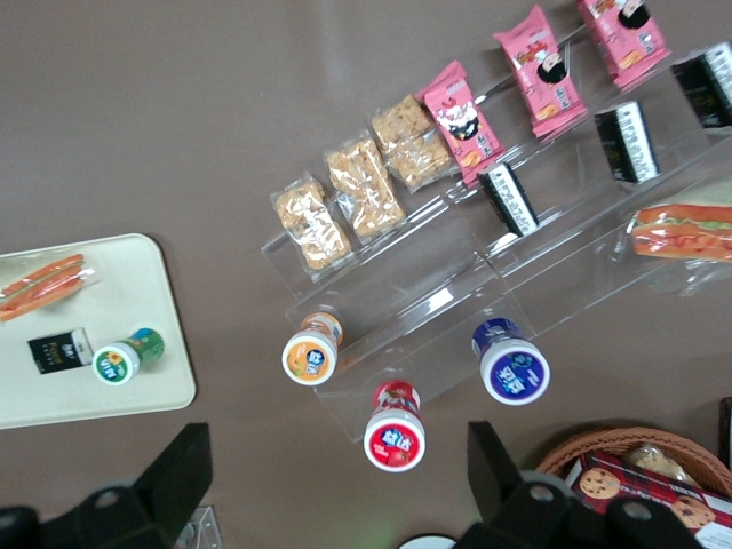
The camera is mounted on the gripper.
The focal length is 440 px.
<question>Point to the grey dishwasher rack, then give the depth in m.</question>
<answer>I can't spot any grey dishwasher rack.</answer>
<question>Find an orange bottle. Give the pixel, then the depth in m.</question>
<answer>(x=311, y=357), 0.44 m</answer>
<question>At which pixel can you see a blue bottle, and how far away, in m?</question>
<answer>(x=514, y=370), 0.37 m</answer>
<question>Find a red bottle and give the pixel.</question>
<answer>(x=394, y=440)</answer>
